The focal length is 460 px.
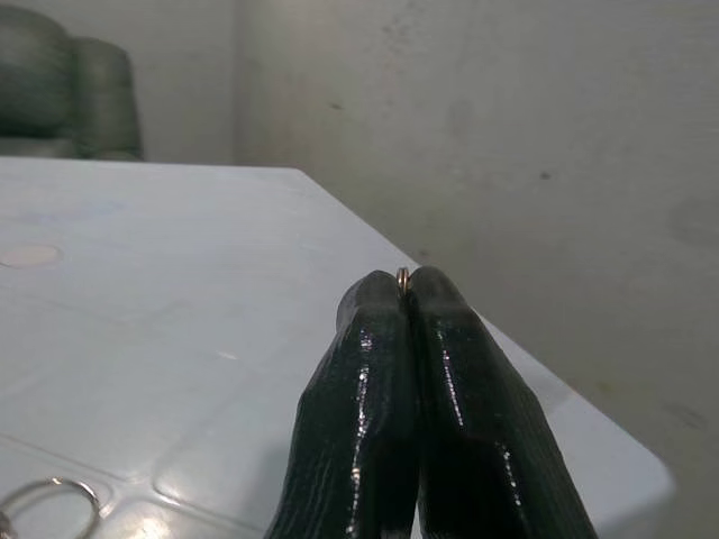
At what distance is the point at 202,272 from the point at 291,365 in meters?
0.172

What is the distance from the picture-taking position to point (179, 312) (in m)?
0.385

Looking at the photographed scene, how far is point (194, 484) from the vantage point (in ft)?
0.782

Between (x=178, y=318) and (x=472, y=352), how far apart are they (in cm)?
35.4

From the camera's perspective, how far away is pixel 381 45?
81.7 centimetres

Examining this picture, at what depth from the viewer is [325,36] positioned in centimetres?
96.2

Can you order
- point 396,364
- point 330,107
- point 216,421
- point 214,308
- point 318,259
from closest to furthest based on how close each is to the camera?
point 396,364 → point 216,421 → point 214,308 → point 318,259 → point 330,107

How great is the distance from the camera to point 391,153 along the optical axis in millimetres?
819

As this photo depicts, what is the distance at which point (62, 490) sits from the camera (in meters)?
0.227

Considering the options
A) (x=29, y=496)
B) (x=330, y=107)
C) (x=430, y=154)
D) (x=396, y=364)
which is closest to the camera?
(x=396, y=364)

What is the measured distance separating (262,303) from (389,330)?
0.358m

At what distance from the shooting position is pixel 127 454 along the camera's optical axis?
250 millimetres

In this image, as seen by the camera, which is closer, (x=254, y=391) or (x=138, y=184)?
(x=254, y=391)

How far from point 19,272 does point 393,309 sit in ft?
1.501

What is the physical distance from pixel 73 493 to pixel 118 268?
0.258 metres

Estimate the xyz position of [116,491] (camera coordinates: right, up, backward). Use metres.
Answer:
(-0.122, -0.115, -0.229)

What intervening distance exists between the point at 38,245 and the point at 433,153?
21.85 inches

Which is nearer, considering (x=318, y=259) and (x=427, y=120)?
(x=318, y=259)

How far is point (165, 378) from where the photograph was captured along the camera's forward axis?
31.0 cm

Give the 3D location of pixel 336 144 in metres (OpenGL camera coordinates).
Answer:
(-0.046, 0.245, -0.954)

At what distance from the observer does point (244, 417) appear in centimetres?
28.6

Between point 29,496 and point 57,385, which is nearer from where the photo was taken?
point 29,496

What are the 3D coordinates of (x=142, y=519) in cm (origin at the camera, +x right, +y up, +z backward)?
(-10.4, -12.3, -21.8)
